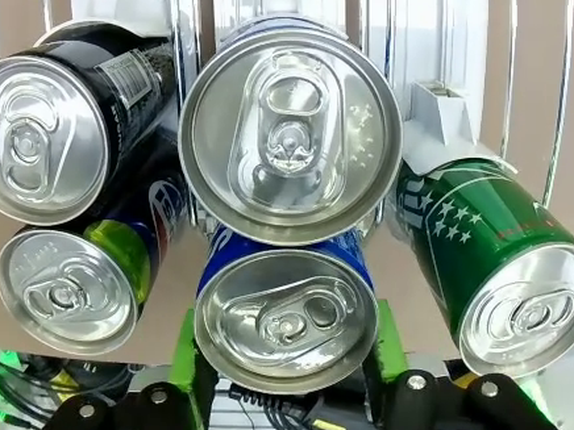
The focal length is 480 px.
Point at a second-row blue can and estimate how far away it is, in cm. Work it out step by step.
Location: (285, 316)
Edges: (195, 308), (375, 314)
Span in the image = sqrt((375 - 195)^2 + (314 - 308)^2) = 180 px
Physical span ≈ 4.9 cm
Distance = focal length * physical span / span in the image = 480 * 4.9 / 180 = 13.1 cm
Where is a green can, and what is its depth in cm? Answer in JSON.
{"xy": [512, 279], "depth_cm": 11.9}
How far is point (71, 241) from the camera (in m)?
0.142
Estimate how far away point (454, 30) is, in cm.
21.7
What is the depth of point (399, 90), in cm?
23.0
